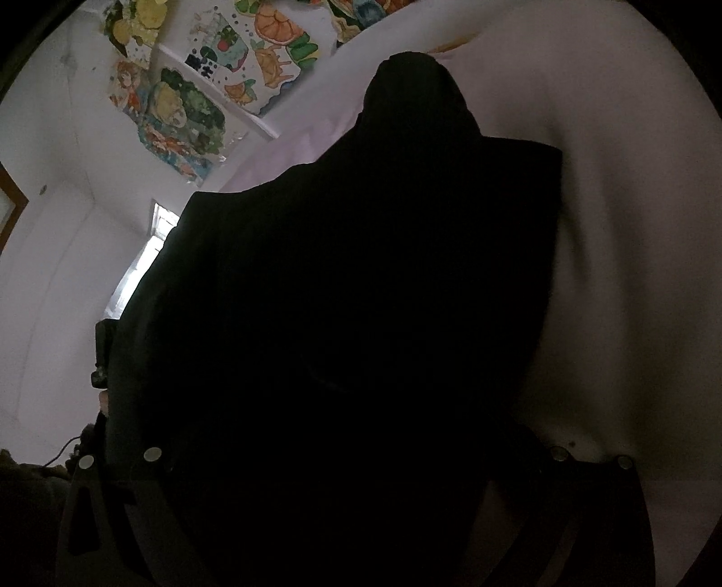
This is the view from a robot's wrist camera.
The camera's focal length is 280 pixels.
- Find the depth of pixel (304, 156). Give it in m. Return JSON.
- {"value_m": 0.338}
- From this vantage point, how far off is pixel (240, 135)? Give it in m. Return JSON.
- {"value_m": 0.573}
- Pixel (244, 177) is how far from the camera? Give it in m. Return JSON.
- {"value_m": 0.440}
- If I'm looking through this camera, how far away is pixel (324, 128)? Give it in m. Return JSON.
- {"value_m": 0.333}
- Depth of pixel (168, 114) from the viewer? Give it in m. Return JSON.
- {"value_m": 0.508}
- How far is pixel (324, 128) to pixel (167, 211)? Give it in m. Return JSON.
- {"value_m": 1.283}
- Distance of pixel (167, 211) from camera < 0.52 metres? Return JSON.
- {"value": false}
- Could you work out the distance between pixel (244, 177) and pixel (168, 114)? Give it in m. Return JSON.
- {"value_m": 0.483}
